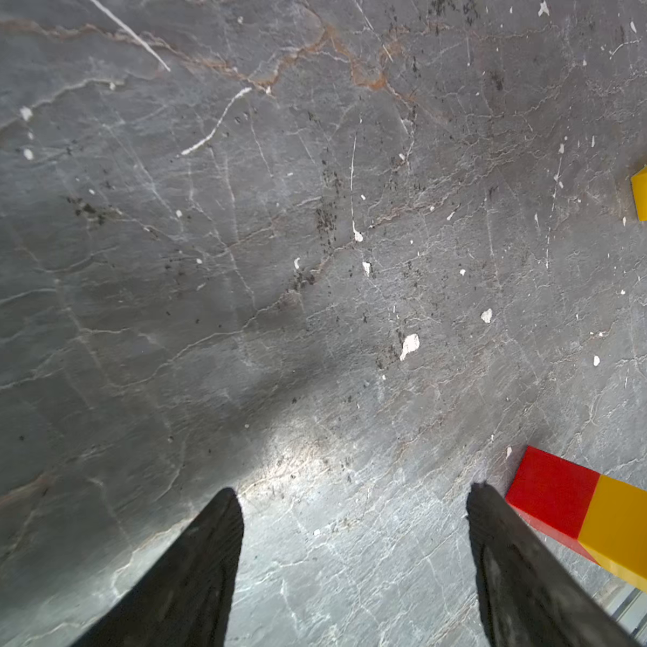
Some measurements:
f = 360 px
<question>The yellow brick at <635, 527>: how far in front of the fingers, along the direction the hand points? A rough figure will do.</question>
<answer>Looks like 3 cm.</answer>
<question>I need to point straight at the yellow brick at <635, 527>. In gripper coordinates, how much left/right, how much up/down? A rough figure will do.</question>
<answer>It's 12 cm right and 6 cm down.</answer>
